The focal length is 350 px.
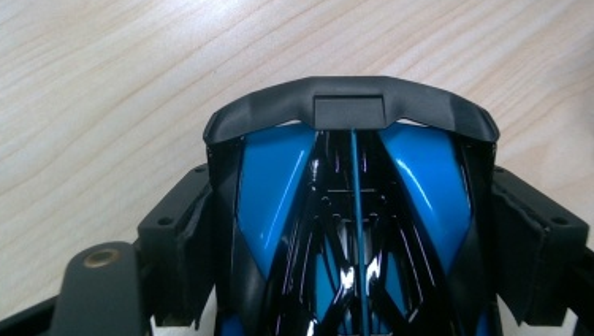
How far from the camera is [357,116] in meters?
0.074

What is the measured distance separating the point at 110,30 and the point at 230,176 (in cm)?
10.3

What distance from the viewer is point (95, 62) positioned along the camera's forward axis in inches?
5.25

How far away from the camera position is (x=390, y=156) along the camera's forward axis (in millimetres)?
73

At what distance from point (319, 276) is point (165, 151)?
74 millimetres

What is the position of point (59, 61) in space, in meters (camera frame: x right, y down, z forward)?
(-0.091, -0.041, 0.134)

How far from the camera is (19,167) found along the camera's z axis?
0.119 metres

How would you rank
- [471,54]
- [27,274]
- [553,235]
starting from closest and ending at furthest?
[553,235] → [27,274] → [471,54]

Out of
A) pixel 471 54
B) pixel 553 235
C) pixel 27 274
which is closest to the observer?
pixel 553 235

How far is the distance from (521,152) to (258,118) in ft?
0.310

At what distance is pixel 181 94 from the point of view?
12.7cm

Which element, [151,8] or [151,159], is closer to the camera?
[151,159]

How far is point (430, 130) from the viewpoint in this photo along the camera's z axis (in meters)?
0.074

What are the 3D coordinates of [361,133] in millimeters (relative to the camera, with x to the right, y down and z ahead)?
(14, -8, 75)

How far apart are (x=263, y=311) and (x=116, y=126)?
0.089 meters

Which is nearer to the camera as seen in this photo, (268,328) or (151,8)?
(268,328)

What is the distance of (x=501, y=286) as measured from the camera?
0.075m

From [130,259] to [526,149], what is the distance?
0.123m

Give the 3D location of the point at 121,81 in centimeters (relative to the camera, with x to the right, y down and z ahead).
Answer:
(-6.5, -3.2, 13.0)

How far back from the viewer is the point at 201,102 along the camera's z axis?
0.126 metres

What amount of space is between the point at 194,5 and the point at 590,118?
158 mm

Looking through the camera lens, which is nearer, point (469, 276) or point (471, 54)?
point (469, 276)

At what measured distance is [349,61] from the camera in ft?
0.426
